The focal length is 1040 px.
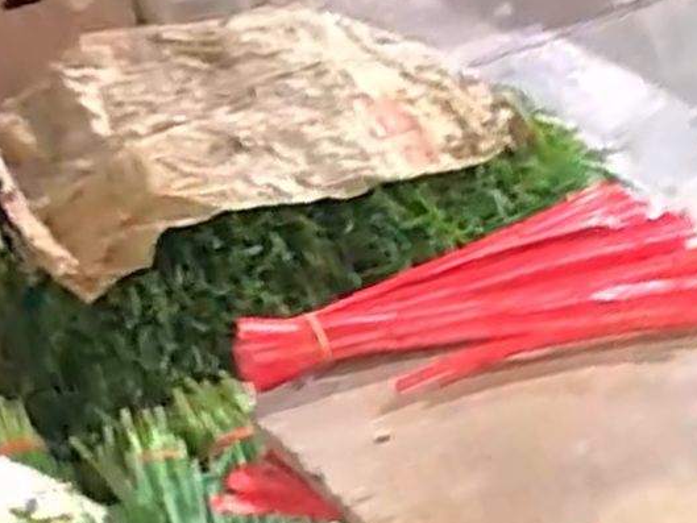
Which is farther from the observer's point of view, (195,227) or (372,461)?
(195,227)

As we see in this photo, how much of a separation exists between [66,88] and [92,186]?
0.265 m

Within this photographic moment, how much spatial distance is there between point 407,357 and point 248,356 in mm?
105

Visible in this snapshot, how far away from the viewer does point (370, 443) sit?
25.09 inches

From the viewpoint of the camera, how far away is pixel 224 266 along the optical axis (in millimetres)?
1251

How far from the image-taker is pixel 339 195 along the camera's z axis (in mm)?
1320

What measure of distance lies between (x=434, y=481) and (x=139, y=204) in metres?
0.715

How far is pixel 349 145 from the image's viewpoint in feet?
4.502

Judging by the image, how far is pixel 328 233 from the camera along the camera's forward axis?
131.9 cm

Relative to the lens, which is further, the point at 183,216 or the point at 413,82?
the point at 413,82

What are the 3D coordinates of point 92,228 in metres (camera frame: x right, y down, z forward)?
(-0.297, -0.037, 1.274)

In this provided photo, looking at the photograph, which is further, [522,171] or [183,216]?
[522,171]

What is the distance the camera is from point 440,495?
59.5 centimetres

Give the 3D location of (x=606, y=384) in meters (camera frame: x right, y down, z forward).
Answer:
(0.165, 0.078, 0.651)

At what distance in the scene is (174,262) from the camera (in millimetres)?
1226

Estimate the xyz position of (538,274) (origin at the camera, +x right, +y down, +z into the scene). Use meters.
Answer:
(0.133, 0.009, 0.721)

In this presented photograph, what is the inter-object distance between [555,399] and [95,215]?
30.28 inches

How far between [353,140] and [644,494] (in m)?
0.870

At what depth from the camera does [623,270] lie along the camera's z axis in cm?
70.7

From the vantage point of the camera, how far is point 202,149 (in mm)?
1312

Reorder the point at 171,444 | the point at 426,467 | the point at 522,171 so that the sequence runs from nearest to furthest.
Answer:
1. the point at 426,467
2. the point at 171,444
3. the point at 522,171

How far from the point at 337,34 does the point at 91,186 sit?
51.1cm

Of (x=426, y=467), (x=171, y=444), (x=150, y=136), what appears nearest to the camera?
(x=426, y=467)
